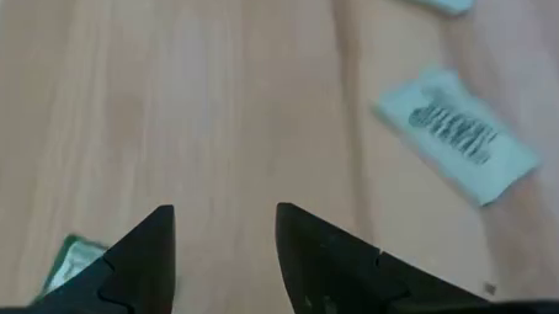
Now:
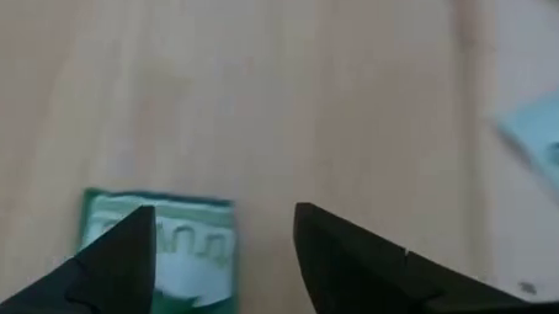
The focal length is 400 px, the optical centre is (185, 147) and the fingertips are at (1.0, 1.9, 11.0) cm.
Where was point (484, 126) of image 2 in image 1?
[363, 111]
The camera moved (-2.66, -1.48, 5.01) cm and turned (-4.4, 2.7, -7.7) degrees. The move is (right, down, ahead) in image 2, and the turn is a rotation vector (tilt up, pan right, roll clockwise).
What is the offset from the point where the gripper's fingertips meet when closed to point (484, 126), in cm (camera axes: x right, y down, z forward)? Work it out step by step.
Match in image 1: (363, 111)
Lens distortion: small
Without the rotation = (363, 111) rotated by (4.4, -2.7, 7.7) degrees = (347, 104)
Disparity in x = 347 - 484 = -137 px
Pixels from centre = 347 - 185 = 162 px
Depth = (focal length × move right - pixels from centre × move ahead) / disparity = (400 × (-2.66) - 162 × 5.01) / (-137) = (-1064 - 811.62) / (-137) = -1875.62 / (-137) = 13.7 cm
Right of the camera = (x - centre x) × depth / focal length = (484 - 185) × 13.7 / 400 = 10.2 cm
Down from the camera = (y - centre y) × depth / focal length = (126 - 147) × 13.7 / 400 = -0.7 cm
Offset = (right, down, depth) - fingertips = (10.2, -0.7, 13.7) - (1.0, 1.9, 11.0) = (9.2, -2.6, 2.7) cm
Between the fingers? no
